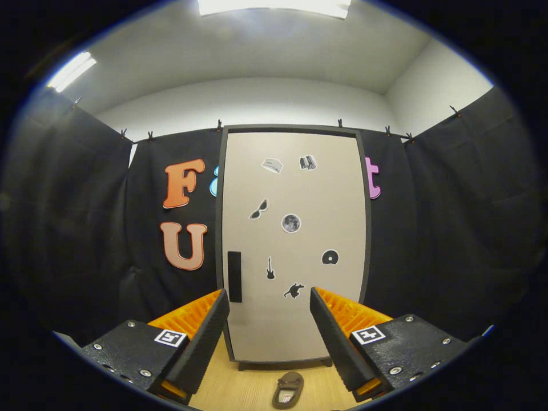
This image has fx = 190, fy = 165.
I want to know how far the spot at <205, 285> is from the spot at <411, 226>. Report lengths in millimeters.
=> approx. 1252 mm
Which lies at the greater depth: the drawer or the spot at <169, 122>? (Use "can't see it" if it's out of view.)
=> can't see it
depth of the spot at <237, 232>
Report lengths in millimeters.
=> approx. 405 mm
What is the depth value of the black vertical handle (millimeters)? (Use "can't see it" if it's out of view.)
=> approx. 365 mm
